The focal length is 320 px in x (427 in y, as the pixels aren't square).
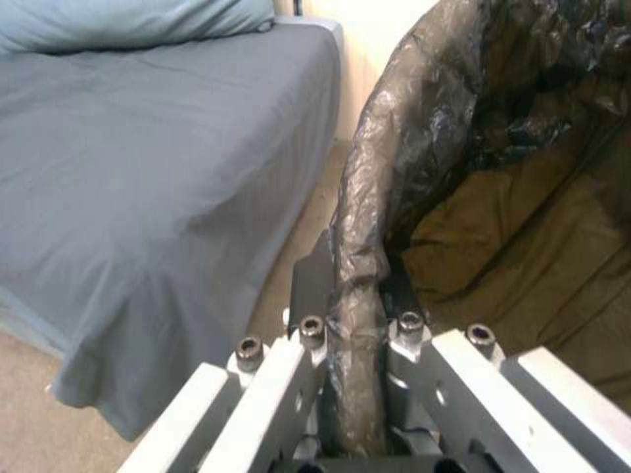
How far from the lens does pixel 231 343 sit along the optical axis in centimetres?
39.5

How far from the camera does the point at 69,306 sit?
26.4 centimetres

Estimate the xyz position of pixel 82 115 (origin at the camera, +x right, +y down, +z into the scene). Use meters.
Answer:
(-0.346, -0.141, 0.478)

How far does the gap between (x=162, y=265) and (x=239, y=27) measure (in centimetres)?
58.7

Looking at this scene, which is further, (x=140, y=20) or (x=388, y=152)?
(x=140, y=20)

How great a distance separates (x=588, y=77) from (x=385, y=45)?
77.6cm

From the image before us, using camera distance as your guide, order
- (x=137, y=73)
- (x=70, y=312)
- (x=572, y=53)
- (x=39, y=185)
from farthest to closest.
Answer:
(x=137, y=73) → (x=39, y=185) → (x=70, y=312) → (x=572, y=53)

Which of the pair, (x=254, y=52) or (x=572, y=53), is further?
(x=254, y=52)

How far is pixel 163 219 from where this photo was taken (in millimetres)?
319

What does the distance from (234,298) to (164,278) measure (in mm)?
109

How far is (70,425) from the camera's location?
495 mm

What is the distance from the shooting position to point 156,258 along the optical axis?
300 mm

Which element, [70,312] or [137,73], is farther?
[137,73]

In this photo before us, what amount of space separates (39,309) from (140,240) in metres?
0.086

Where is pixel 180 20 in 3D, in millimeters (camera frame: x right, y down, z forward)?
(-288, -361, 694)

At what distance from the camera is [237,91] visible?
518 mm

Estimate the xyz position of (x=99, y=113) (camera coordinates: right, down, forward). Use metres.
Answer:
(-0.323, -0.145, 0.483)

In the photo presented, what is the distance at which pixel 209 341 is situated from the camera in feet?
1.173

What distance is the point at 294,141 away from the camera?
0.545 metres

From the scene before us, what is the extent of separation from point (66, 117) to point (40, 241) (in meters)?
0.255

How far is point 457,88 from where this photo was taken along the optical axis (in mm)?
140

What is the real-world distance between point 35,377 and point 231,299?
431 mm

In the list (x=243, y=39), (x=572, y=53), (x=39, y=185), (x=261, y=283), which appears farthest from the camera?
(x=243, y=39)
